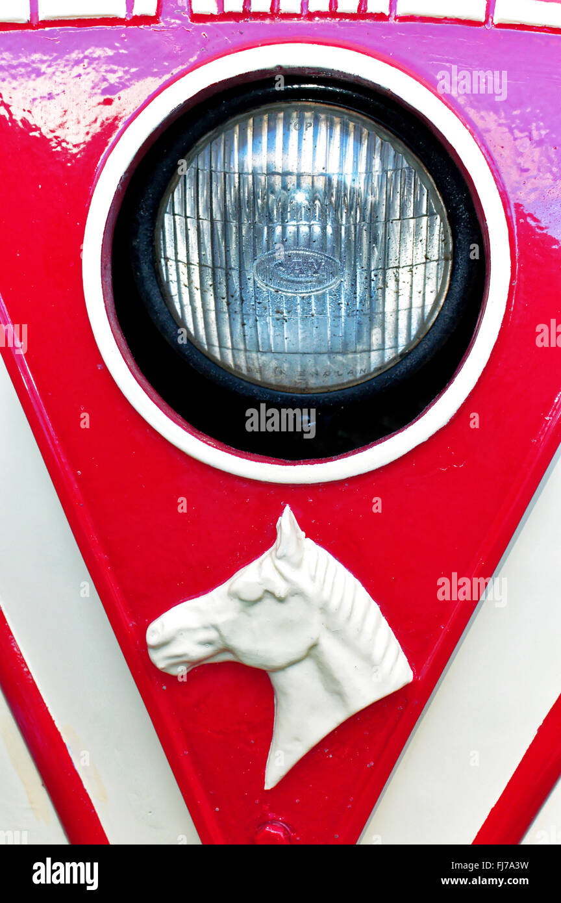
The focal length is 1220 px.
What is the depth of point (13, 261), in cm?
70.6
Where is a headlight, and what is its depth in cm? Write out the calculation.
Location: (298, 263)
Opposite edges: (206, 95), (392, 431)
Size in pixels = √((392 − 206)² + (431 − 95)²) = 384 px
Actual size ≈ 22.0 cm
Distance = focal length × actual size / size in pixels = 1220 × 22.0 / 384 = 69.9 cm
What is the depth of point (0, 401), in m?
0.729
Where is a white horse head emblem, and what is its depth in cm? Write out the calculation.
Location: (289, 640)
Opposite edges: (181, 602), (400, 686)
Size in pixels = √((400 − 181)² + (686 − 602)²) = 235 px
Actual size ≈ 13.8 cm
Distance = focal length × actual size / size in pixels = 1220 × 13.8 / 235 = 71.6 cm
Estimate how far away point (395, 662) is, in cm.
72.7
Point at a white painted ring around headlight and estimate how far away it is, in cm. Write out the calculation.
Location: (331, 69)
Opposite edges: (273, 47), (331, 481)
Size in pixels = √((331 − 273)² + (481 − 47)²) = 438 px
Actual size ≈ 24.8 cm
Distance = focal length × actual size / size in pixels = 1220 × 24.8 / 438 = 69.1 cm
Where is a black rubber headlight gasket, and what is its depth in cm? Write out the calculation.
Location: (239, 395)
Opposite edges: (115, 236), (466, 349)
Size in pixels = √((466 − 115)² + (349 − 236)²) = 369 px
Actual size ≈ 21.7 cm
Distance = focal length × actual size / size in pixels = 1220 × 21.7 / 369 = 71.7 cm
